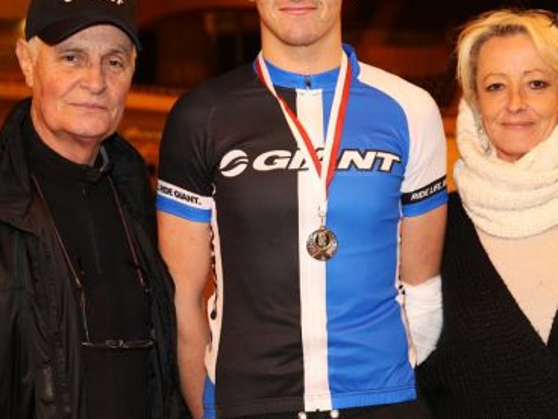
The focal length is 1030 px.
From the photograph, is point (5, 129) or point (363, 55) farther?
point (363, 55)

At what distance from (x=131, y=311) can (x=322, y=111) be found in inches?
28.6

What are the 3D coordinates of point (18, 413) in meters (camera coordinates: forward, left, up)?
(2.50, 0.62, -0.49)

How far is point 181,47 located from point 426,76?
6.88 metres

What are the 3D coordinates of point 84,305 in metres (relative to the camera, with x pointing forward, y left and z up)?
(2.61, 0.49, -0.24)

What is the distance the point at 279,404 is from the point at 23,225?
0.77m

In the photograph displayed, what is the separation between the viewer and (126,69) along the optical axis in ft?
9.31

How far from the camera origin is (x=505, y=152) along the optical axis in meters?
2.89

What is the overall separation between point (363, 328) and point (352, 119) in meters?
0.54

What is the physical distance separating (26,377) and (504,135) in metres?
1.41

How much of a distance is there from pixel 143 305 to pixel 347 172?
0.65 m

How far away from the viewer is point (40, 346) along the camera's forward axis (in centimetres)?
249

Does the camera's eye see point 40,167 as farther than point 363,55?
No

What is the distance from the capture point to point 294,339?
2621 mm

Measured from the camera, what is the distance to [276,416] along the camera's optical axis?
2.63m

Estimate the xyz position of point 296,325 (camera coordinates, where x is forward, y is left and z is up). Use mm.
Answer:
(2626, -44, -293)

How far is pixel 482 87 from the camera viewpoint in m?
2.91

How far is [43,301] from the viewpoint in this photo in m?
2.50

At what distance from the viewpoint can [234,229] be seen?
2677mm

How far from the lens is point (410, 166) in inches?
110

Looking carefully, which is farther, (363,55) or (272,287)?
(363,55)
